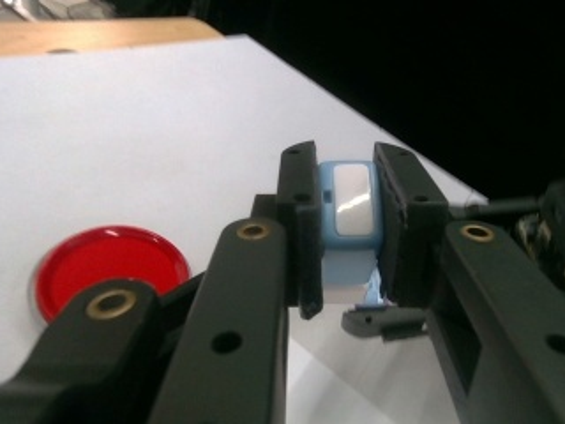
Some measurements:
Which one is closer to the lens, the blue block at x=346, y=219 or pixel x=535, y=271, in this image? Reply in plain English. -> The nearer one is pixel x=535, y=271.
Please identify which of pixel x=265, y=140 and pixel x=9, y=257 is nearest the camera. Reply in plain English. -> It's pixel x=9, y=257.
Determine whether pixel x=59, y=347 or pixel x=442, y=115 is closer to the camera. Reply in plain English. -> The nearer one is pixel x=59, y=347.
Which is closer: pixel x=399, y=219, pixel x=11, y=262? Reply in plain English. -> Pixel x=399, y=219.
